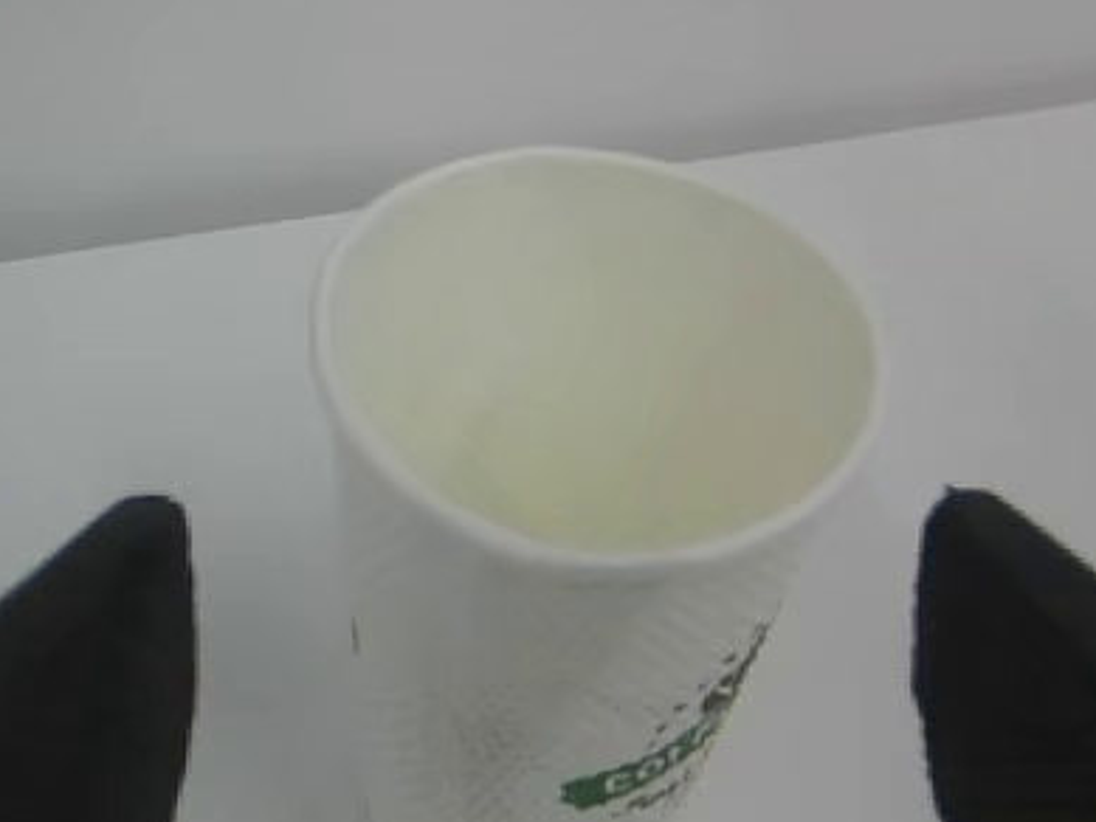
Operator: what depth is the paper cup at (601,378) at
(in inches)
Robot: ~9.8 in
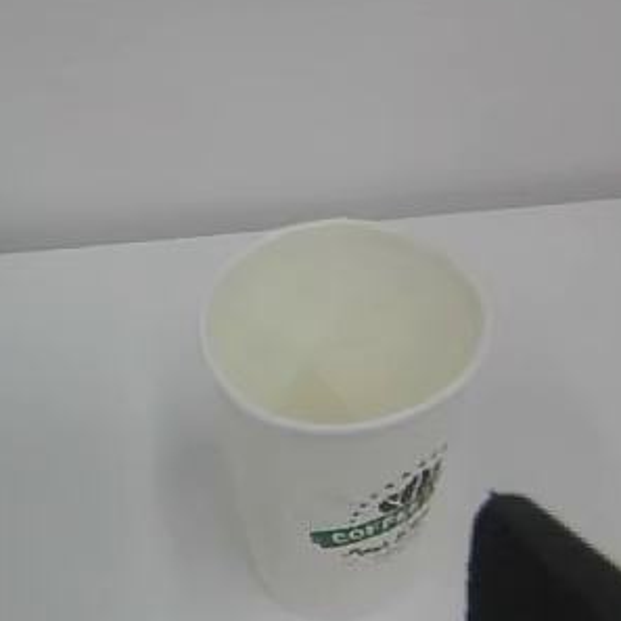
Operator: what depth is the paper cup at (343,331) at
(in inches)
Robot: ~13.7 in
